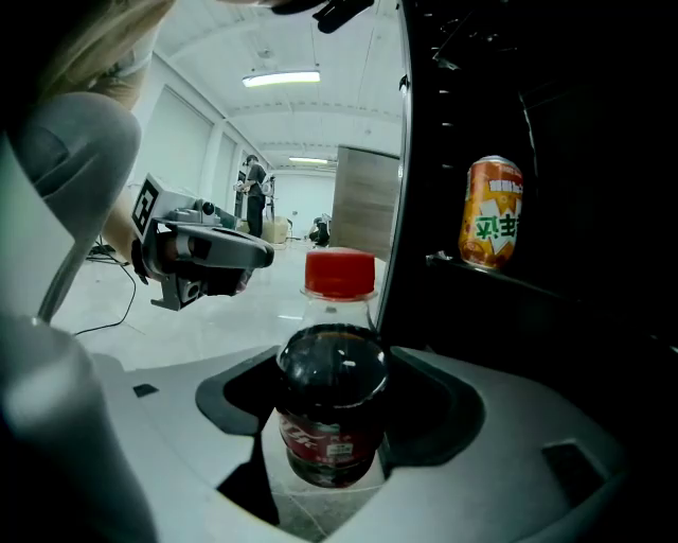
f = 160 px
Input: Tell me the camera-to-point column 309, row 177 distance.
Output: around 5.72 metres
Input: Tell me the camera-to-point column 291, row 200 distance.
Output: around 5.91 metres
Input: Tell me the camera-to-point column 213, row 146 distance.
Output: around 2.39 metres
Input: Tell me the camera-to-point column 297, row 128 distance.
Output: around 3.37 metres
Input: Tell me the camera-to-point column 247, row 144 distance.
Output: around 3.63 metres
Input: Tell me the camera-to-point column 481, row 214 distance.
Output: around 0.12 metres
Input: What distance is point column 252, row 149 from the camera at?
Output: around 3.96 metres
